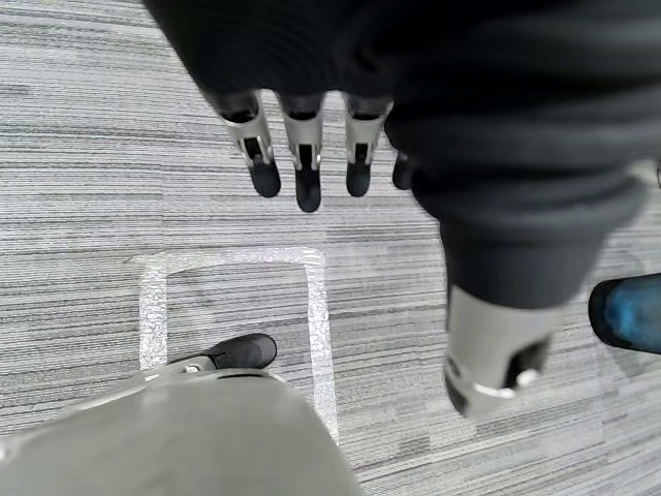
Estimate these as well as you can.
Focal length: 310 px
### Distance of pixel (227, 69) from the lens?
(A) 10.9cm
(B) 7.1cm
(B) 7.1cm

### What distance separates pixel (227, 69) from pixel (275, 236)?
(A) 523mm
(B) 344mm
(A) 523mm

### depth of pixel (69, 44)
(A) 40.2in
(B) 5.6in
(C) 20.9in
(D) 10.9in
(C) 20.9in

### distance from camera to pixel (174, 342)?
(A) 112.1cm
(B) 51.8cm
(B) 51.8cm

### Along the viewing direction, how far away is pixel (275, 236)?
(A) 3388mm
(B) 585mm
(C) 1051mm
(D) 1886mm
(B) 585mm

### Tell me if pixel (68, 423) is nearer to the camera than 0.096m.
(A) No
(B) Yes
(A) No

